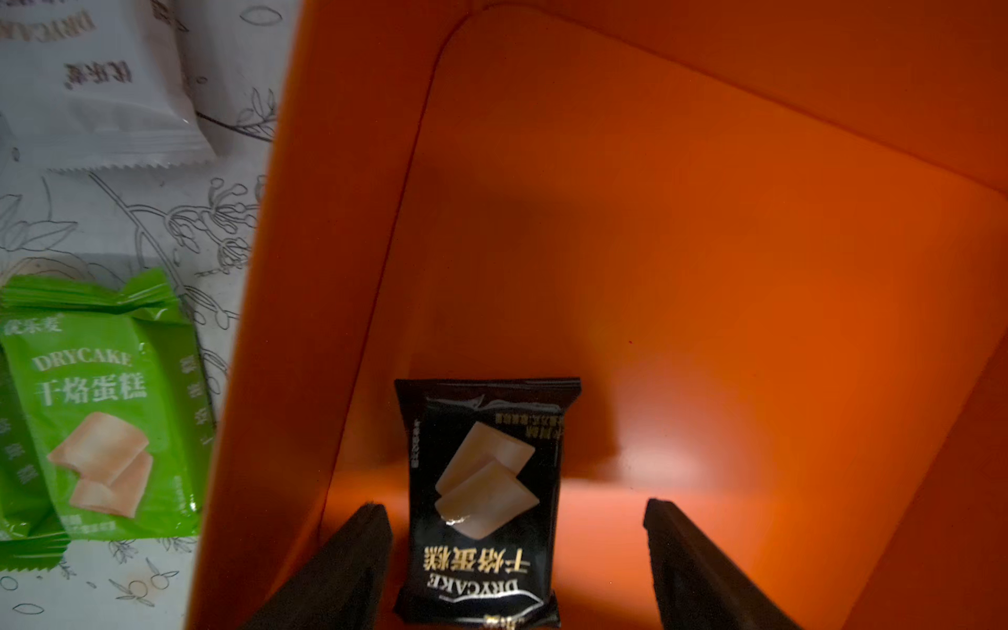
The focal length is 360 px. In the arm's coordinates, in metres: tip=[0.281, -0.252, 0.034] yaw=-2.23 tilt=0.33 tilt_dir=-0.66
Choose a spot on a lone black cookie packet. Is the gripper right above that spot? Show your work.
Lone black cookie packet: pixel (484, 479)
Where the gripper would land: (510, 505)
Gap right in the image ≈ -0.008 m
Gap up in the image ≈ 0.007 m
Image right, in the arm's axes = (cos(yaw), sin(yaw)) = (cos(-2.23), sin(-2.23)) = (-0.612, -0.790)
Image up, in the arm's axes = (-sin(yaw), cos(yaw)) = (0.790, -0.612)
Move = gap right × image right + gap up × image up = -0.008 × (-0.612, -0.790) + 0.007 × (0.790, -0.612) = (0.010, 0.002) m
New position = tip + move = (0.281, -0.252) + (0.010, 0.002) = (0.291, -0.250) m
Distance to move = √(0.010² + 0.002²) = 0.010 m
Lined up (within 0.02 m)? 0.010 < 0.02, so yes
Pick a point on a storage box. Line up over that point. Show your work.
Storage box: pixel (710, 245)
Where the gripper would land: (510, 505)
Gap right in the image ≈ 0.059 m
Gap up in the image ≈ 0.068 m
Image right, in the arm's axes = (cos(yaw), sin(yaw)) = (cos(-2.23), sin(-2.23)) = (-0.612, -0.790)
Image up, in the arm's axes = (-sin(yaw), cos(yaw)) = (0.790, -0.612)
Move = gap right × image right + gap up × image up = 0.059 × (-0.612, -0.790) + 0.068 × (0.790, -0.612) = (0.018, -0.088) m
New position = tip + move = (0.281, -0.252) + (0.018, -0.088) = (0.299, -0.340) m
Distance to move = √(0.018² + (-0.088)²) = 0.090 m
Lined up to begin with (within 0.02 m)? 0.090 ≥ 0.02, so no
